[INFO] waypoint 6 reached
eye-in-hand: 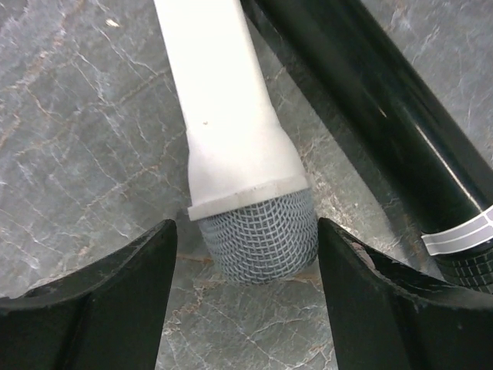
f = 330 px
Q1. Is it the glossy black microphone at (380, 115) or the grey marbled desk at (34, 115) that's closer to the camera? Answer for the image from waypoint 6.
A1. the glossy black microphone

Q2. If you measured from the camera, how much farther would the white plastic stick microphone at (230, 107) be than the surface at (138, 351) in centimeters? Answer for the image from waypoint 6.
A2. 2.4 centimeters

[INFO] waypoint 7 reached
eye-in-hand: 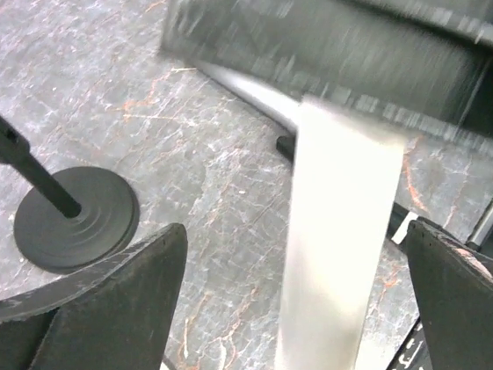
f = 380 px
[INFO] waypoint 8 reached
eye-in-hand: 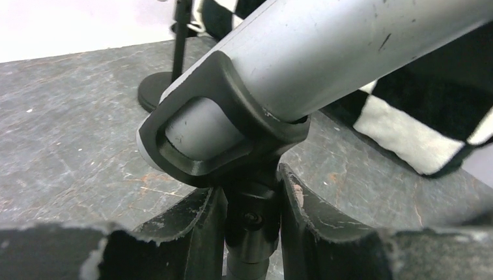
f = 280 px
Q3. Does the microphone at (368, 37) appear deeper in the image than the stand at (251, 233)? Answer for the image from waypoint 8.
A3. no

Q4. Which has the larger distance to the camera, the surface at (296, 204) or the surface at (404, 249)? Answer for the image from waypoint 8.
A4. the surface at (296, 204)

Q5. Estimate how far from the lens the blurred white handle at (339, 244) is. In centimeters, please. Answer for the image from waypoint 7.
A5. 11.1 centimeters

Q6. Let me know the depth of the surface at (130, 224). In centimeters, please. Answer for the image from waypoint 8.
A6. 29.1 centimeters

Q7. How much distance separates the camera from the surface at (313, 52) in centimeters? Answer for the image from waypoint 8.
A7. 6.9 centimeters

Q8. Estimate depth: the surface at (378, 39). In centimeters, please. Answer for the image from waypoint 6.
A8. 12.7 centimeters

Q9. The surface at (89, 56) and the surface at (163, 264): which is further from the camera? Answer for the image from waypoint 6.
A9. the surface at (89, 56)

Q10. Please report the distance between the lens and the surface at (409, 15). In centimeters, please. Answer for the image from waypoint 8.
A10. 5.9 centimeters

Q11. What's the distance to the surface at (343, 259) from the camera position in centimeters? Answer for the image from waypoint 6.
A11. 10.5 centimeters

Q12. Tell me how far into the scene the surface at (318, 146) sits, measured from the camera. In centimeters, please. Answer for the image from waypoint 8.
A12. 45.3 centimeters

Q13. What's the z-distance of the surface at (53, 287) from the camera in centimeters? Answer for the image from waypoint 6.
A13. 8.0 centimeters

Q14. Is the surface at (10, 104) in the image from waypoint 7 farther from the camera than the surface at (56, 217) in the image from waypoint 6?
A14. yes

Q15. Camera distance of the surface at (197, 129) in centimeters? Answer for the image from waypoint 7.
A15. 46.0 centimeters

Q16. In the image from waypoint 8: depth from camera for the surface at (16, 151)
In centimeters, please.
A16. 32.2 centimeters

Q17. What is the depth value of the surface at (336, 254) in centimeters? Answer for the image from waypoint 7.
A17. 11.2 centimeters

